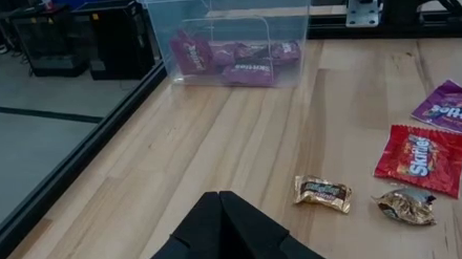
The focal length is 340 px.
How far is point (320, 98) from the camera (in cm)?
46.6
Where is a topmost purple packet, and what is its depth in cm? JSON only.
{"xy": [450, 110], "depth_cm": 38.8}
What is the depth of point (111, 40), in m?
2.498
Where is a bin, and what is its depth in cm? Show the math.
Position in the image: (227, 5)
Edge pixels: (151, 21), (307, 21)
Size in pixels = 307 − 151 = 156 px
Real size ≈ 21.9 cm
Depth = focal length × real size / size in pixels = 340 × 21.9 / 156 = 47.7 cm
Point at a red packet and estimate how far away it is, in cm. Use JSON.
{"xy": [425, 152], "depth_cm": 33.5}
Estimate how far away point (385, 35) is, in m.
0.570
